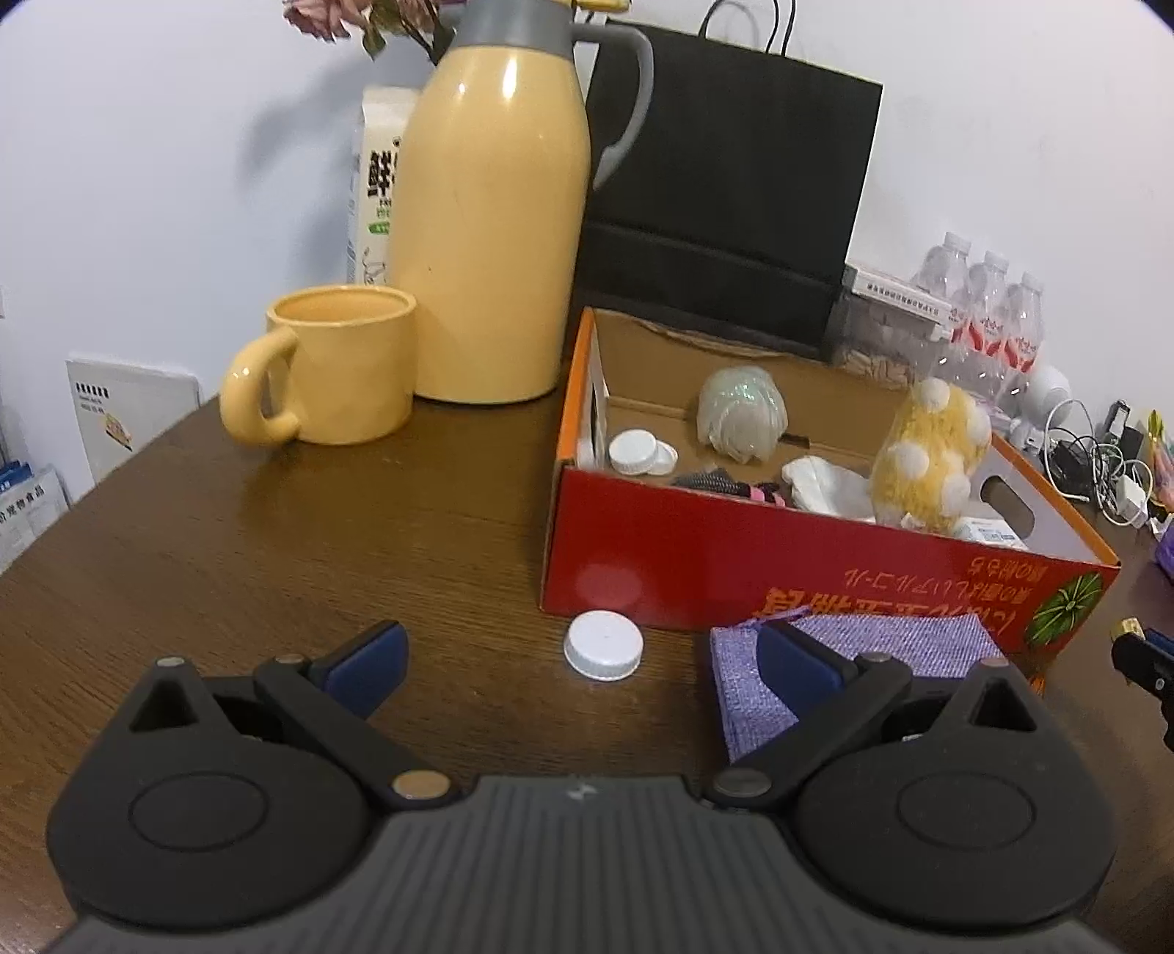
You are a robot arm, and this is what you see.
Was the camera aimed too far left to have the yellow mug centred?

no

If the true camera distance of the yellow mug were mistakenly recorded as the distance of the purple woven pouch, would the recorded value for the purple woven pouch be too low or too high?

too high

Putting the yellow mug and the yellow plush toy in a lunchbox without changing their sideways order in the image, on which side does the yellow plush toy end up: right or left?

right

Which way should the wrist shift in the image, left or right, to go from hovering above the yellow plush toy to hovering above the white bottle cap at column 604, row 644?

left

For a close-range photo scan at the same distance, which of the white bottle cap at column 604, row 644 or the yellow mug would take fewer shots to cover completely?

the white bottle cap

If one were laid flat on top of the other, which could end up completely hidden from above, the white bottle cap at column 604, row 644 or the yellow mug?

the white bottle cap

